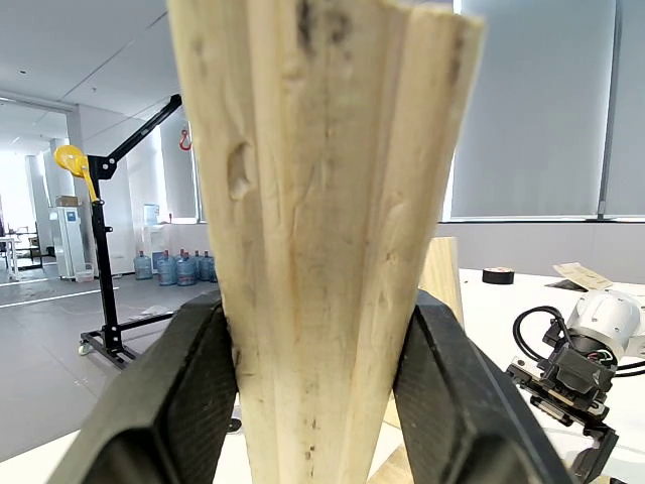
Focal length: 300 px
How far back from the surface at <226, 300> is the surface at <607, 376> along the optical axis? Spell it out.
One hundred ninety-four millimetres.
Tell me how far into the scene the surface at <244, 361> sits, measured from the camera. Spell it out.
Seventy-seven millimetres.
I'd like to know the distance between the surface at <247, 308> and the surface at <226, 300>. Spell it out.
Five millimetres.
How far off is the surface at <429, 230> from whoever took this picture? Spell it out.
Sixty millimetres.
